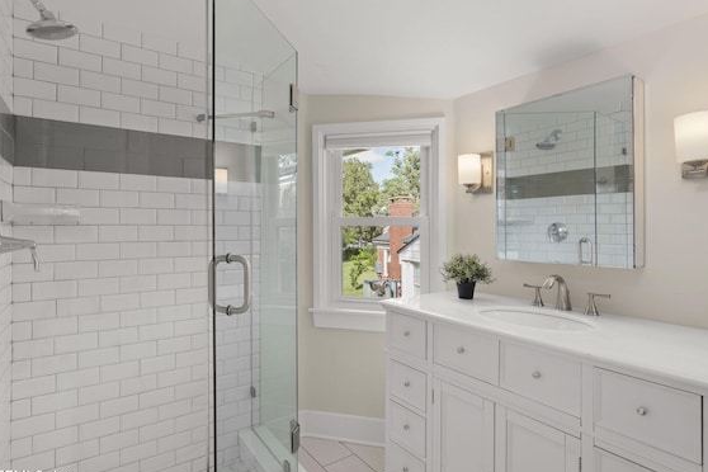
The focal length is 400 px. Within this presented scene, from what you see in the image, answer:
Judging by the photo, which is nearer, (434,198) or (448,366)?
(448,366)

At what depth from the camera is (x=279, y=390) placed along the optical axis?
1829mm

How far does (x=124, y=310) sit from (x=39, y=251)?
0.45m

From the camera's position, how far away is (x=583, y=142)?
6.04 feet

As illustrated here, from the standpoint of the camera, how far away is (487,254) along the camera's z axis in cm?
232

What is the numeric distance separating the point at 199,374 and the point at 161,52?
1.72 metres

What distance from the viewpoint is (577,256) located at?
1857mm

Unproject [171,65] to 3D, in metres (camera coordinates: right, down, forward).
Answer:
(-0.97, -0.90, 2.04)

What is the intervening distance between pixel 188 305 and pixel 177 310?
0.20 ft

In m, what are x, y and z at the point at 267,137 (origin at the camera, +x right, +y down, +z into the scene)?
(-0.38, -0.43, 1.70)

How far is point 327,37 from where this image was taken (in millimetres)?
1826

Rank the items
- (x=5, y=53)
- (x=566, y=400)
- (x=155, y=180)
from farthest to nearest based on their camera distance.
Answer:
(x=155, y=180) > (x=5, y=53) > (x=566, y=400)

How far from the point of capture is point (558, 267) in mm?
2021

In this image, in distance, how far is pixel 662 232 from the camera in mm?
1657

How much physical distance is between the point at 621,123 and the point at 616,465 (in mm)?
1311

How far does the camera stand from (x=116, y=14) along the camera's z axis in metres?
1.76

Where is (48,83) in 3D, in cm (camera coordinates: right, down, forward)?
(-139, -70, 174)

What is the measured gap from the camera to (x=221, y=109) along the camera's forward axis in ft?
4.40

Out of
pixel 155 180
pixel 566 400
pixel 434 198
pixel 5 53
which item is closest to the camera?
pixel 566 400

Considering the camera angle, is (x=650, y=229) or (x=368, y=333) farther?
(x=368, y=333)

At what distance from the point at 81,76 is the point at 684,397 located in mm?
2554

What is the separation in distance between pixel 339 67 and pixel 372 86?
31 cm

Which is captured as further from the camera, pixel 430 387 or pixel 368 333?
pixel 368 333
